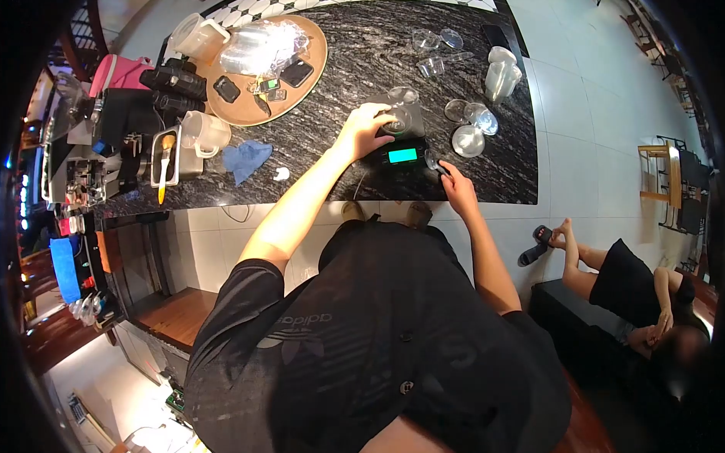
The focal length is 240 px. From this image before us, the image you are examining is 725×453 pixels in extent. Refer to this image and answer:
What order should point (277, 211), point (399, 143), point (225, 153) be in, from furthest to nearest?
point (225, 153), point (399, 143), point (277, 211)

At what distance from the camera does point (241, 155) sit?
0.56 meters

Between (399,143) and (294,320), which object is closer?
(294,320)

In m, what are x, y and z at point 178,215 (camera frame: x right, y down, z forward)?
(-1.675, -0.113, 1.662)

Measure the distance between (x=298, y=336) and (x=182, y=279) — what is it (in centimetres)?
245.9

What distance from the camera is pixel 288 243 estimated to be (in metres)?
0.35

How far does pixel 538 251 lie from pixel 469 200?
135.0cm

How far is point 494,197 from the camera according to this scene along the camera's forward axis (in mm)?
558

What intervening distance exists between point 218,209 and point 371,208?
1200 mm

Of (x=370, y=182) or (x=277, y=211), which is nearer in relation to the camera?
(x=277, y=211)

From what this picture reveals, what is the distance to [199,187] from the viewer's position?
647mm

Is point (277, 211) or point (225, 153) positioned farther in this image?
point (225, 153)

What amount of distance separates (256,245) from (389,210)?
113.5cm

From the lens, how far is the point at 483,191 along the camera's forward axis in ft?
1.83

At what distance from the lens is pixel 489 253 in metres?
0.41

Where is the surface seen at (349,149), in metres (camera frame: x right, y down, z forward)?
(-0.025, -0.142, 0.418)

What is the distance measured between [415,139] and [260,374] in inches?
21.68

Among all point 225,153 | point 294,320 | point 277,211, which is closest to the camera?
point 294,320

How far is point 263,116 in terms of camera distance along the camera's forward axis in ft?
1.85

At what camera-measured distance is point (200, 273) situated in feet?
5.66

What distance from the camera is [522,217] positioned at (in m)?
1.39

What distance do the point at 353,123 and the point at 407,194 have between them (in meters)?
0.23

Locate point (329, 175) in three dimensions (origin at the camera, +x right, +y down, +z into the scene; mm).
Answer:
(-58, -89, 402)
